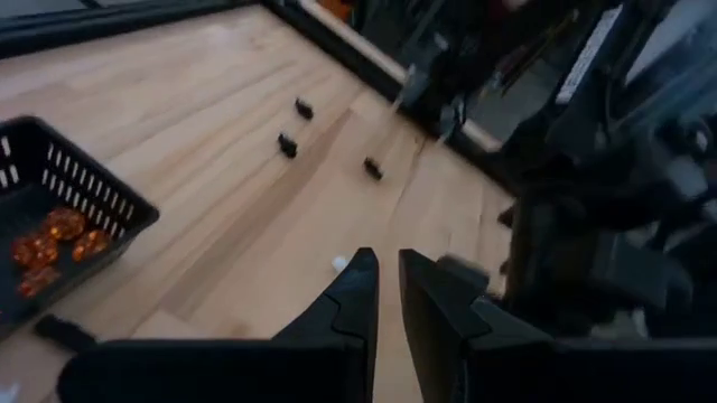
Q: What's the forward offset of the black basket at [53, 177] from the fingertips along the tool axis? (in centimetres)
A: About 15.3 cm.
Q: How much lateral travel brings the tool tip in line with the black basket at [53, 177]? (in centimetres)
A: Left: 23.3 cm.
